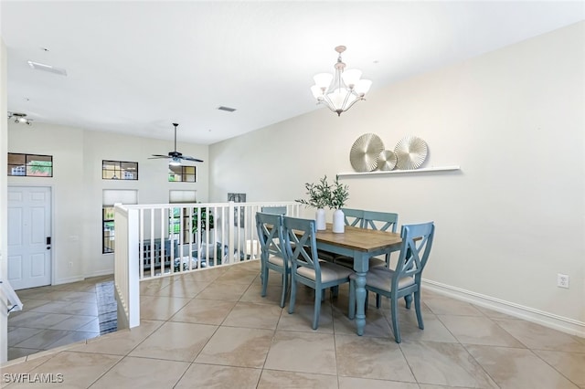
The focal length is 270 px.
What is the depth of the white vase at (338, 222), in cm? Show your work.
Edges: (339, 209), (339, 233)
Actual size ≈ 26.8 cm
Apparent size = 233 − 209 = 24 px
Distance from the camera = focal length × actual size ÷ apparent size = 270 × 26.8 ÷ 24 = 301.5 cm
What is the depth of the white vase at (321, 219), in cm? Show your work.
Edges: (319, 208), (321, 230)
Actual size ≈ 25.9 cm
Apparent size = √((321 − 319)² + (230 − 208)²) = 22 px
Distance from the camera = focal length × actual size ÷ apparent size = 270 × 25.9 ÷ 22 = 317.9 cm
